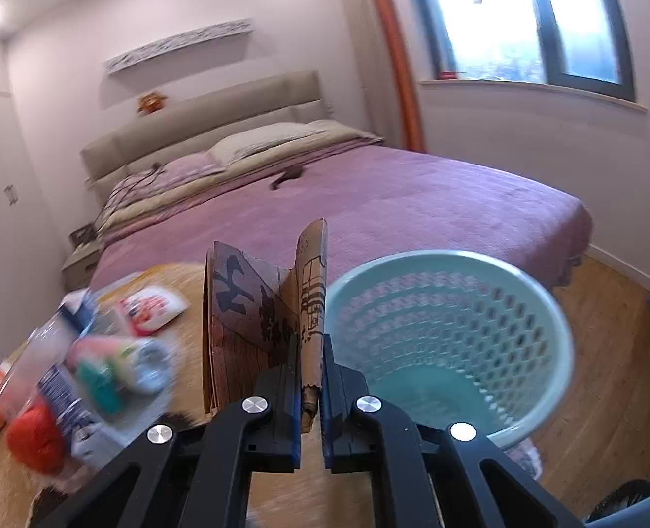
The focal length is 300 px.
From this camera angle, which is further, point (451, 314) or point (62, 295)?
point (62, 295)

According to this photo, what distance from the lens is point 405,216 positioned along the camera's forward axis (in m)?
0.86

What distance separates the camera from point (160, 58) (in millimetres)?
1611

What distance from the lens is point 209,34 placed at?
1648mm

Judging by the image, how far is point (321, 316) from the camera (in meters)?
0.10

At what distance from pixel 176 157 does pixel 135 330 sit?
186.9cm

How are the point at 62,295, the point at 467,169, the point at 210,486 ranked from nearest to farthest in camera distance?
the point at 210,486 → the point at 467,169 → the point at 62,295

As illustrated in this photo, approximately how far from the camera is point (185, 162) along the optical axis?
1.56 m

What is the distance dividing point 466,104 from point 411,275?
186.4 cm

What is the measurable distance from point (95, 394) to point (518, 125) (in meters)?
2.02

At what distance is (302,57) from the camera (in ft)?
6.91

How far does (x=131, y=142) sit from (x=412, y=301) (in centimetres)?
209.2

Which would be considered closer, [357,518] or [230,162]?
[357,518]

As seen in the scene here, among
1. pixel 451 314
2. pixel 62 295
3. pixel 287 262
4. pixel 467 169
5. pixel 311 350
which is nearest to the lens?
pixel 311 350

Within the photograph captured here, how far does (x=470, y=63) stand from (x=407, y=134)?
791 mm

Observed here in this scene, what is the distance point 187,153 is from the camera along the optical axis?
179.8 centimetres

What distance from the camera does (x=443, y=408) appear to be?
0.39m

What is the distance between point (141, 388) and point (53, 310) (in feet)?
6.36

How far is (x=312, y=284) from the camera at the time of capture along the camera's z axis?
0.370ft

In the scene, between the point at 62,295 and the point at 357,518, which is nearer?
the point at 357,518

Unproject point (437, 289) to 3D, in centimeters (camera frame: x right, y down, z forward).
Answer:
(15.0, 3.4, 38.4)

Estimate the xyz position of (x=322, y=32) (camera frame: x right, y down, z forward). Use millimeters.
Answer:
(5, -2010, 2073)

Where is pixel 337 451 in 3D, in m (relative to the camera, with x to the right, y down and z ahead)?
(0.003, 0.045, 0.062)
